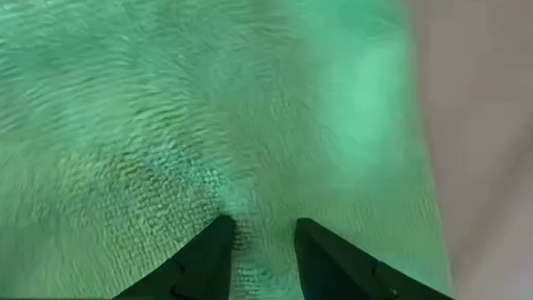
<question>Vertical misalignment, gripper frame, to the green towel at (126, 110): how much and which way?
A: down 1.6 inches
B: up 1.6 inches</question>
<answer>B</answer>
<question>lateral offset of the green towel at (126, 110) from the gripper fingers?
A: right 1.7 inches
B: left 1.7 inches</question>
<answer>B</answer>
